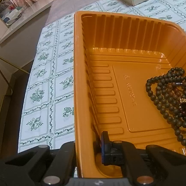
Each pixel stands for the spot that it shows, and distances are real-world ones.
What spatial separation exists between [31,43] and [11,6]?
0.77 m

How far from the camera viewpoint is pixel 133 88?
0.23 meters

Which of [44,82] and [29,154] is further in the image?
[44,82]

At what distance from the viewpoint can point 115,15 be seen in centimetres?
25.5

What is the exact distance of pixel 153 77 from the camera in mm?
238

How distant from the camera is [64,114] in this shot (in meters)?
0.33

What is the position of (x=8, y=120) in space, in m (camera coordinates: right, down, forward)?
(-0.785, 0.249, 1.322)

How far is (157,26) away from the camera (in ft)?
0.90

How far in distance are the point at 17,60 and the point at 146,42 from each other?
1.58 m

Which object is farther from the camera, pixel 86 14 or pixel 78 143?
pixel 86 14

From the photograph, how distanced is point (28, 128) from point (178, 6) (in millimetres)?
532

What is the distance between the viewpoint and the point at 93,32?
0.27 metres

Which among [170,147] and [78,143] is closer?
[78,143]

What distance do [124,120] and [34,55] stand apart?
62.01 inches

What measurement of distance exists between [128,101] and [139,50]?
133mm

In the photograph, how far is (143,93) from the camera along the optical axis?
0.740 ft

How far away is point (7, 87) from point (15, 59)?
1.035ft

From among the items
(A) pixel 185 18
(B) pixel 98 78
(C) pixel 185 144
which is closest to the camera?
(C) pixel 185 144

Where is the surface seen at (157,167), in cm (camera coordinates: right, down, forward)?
(3.2, 3.7, 6.8)

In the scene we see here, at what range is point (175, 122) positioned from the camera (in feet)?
0.60

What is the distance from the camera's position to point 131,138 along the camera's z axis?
0.18m

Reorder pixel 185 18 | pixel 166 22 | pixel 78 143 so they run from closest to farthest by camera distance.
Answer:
1. pixel 78 143
2. pixel 166 22
3. pixel 185 18

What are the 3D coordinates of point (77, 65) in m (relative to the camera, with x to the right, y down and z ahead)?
(-0.016, -0.028, 0.161)
